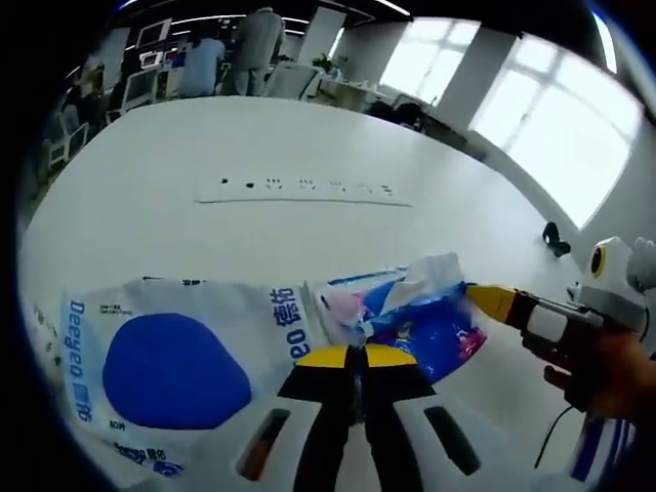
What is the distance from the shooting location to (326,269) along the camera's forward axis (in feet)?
0.612

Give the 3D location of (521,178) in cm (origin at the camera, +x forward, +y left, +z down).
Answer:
(163.9, -182.0, -77.1)

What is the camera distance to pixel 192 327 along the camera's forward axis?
10.2 cm

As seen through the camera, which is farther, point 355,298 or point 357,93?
point 357,93

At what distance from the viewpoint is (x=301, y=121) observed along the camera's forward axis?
0.440m

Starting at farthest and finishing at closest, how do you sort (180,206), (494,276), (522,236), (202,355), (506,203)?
(506,203)
(522,236)
(494,276)
(180,206)
(202,355)

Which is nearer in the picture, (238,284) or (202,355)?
(202,355)

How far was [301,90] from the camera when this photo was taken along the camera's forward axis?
1.293m

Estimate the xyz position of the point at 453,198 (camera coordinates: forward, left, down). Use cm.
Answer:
(41.6, -22.6, -11.6)

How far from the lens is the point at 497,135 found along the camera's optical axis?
1789mm

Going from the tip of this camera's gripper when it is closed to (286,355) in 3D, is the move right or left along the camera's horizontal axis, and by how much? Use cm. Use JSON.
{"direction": "left", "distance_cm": 3.4}

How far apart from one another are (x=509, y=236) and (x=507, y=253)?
0.110m

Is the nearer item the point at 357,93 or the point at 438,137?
the point at 438,137

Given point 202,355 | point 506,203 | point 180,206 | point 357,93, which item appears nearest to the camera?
point 202,355

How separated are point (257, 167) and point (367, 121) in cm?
55.2

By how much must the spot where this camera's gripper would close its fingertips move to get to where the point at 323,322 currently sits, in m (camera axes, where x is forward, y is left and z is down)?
(0.005, 0.013, -0.007)

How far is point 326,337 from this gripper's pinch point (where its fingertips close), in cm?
1.1

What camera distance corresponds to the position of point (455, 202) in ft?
1.330

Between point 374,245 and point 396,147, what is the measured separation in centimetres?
41.5

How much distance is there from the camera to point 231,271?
0.503 ft

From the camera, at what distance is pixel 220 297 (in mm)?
123

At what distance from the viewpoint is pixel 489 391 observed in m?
0.147

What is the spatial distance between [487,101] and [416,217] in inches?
108.90

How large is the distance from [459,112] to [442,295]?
117.94 inches

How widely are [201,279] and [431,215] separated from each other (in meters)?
0.313

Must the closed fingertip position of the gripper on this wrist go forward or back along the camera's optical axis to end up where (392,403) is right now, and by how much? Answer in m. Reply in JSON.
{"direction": "back", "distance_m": 0.066}

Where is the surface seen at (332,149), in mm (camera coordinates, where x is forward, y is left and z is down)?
(369, 28, -191)
